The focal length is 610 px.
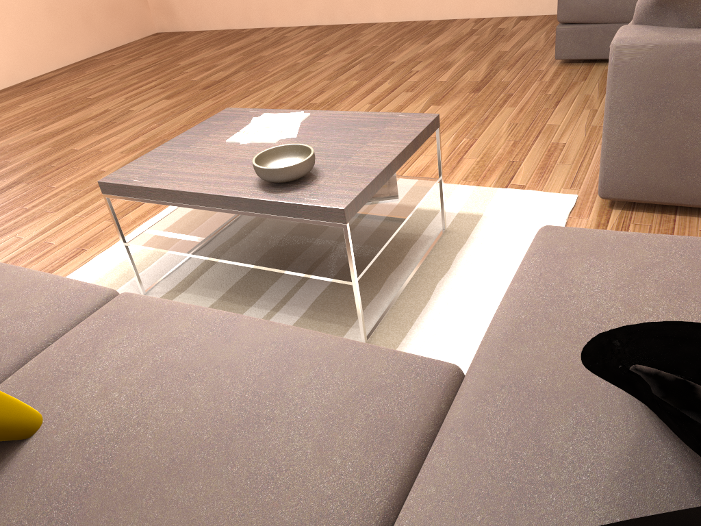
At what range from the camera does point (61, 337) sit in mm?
1515

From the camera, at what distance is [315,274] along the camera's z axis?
6.99 ft

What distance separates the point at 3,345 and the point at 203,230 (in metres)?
1.12

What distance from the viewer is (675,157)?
249cm

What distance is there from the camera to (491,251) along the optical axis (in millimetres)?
2587

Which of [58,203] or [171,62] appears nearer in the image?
[58,203]

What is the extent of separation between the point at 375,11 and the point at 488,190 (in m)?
4.75

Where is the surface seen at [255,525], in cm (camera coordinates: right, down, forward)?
(-15, 42, 97)

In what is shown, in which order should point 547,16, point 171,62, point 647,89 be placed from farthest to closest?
point 171,62 → point 547,16 → point 647,89

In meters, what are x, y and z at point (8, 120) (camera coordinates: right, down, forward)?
(-3.18, -1.33, 5.64)

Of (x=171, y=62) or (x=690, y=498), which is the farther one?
(x=171, y=62)

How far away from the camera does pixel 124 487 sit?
41.6 inches

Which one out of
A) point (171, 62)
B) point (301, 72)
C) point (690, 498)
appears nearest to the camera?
point (690, 498)

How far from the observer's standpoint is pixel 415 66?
5.27m

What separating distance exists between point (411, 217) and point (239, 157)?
0.94m

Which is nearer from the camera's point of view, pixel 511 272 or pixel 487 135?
pixel 511 272

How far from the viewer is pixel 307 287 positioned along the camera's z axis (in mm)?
2546

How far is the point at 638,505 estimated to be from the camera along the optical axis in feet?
2.90

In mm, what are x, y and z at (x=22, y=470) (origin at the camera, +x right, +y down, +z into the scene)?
(-611, 386, 1132)

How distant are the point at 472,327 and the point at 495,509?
4.19 ft

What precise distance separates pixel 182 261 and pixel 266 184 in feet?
3.06

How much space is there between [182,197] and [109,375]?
1014mm

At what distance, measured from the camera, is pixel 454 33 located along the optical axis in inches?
240
